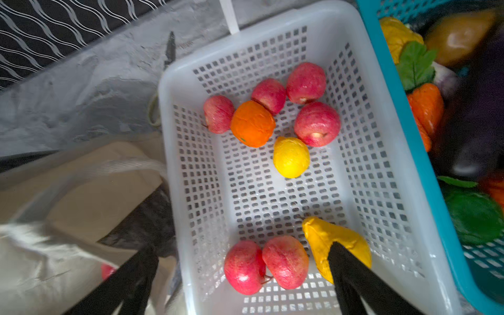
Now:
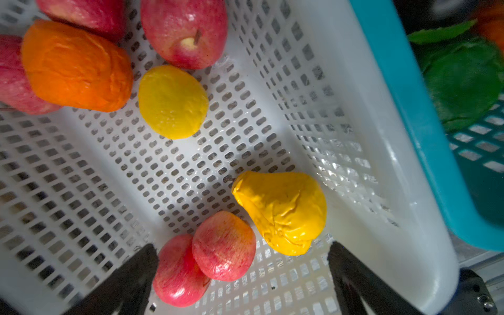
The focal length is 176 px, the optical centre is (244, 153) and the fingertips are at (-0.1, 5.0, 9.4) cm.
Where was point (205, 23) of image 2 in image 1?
[332, 131]
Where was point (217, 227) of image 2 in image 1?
[289, 242]
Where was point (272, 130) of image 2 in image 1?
[338, 197]
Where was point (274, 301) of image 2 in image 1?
out of view
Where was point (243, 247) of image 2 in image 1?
[304, 264]
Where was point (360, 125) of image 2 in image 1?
[409, 207]
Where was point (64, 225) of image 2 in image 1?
[187, 199]
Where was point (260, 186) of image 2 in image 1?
[327, 227]
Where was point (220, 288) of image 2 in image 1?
[269, 293]
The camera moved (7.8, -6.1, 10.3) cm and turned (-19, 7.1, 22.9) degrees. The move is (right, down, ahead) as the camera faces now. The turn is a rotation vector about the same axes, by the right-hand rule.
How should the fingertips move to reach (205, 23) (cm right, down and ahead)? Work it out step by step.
In image 1: (332, 131)
Lens distortion: small
Without the rotation = (332, 131) rotated by (19, -7.1, -22.9) degrees = (288, 38)
Parallax in x = 288 − 205 = 83 px
Pixels from centre = 288 − 244 = 44 px
Depth = (focal length × move right − pixels from centre × move ahead) ÷ parallax = (176 × 7.8 − 44 × 10.3) ÷ 83 = (1372.8 − 453.2) ÷ 83 = 919.6 ÷ 83 = 11.1 cm
Right of the camera ≈ -2.4 cm
Down from the camera ≈ -7.7 cm
Offset = (right, down, depth) − fingertips = (-2.4, -7.7, 11.1) − (-0.1, 5.0, 9.4) = (-2.3, -12.7, 1.7) cm
Would the fingertips close on that exact spot? no
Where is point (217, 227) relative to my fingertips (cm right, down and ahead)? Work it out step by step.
In image 1: (289, 242)
Lens distortion: small
Without the rotation = (289, 242) rotated by (19, -7.1, -22.9) degrees = (281, 160)
Parallax in y = 160 − 227 = -67 px
Pixels from centre = 160 − 153 = 7 px
Depth = (focal length × move down − pixels from centre × move ahead) ÷ parallax = (176 × (-6.1) − 7 × 10.3) ÷ (-67) = (-1073.6 − 72.1) ÷ (-67) = -1145.7 ÷ (-67) = 17.1 cm
Right of the camera ≈ -2.5 cm
Down from the camera ≈ 6.7 cm
Offset = (right, down, depth) − fingertips = (-2.5, 6.7, 17.1) − (-0.1, 5.0, 9.4) = (-2.4, 1.7, 7.7) cm
Would the fingertips close on that exact spot? no
